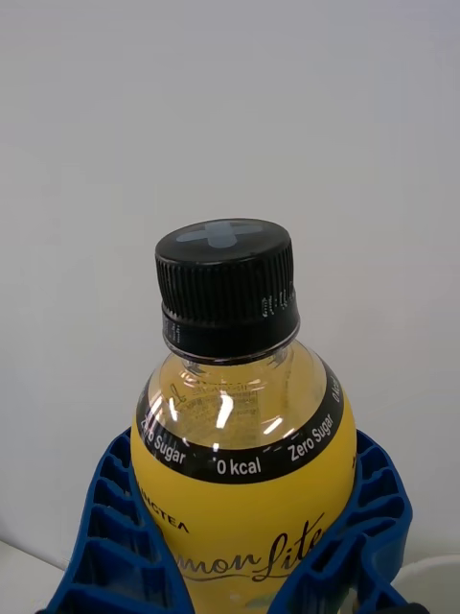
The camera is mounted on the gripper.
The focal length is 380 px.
Seen from the camera, pixel [219, 123] lies at a depth of 292 mm.
From the look of it, pixel [101, 295] is 405 mm from the camera.
In terms of distance to the camera, between pixel [315, 244] and pixel [73, 136] the larger belongs to pixel [73, 136].
Measured from the camera, pixel [423, 508] is 303 mm away.
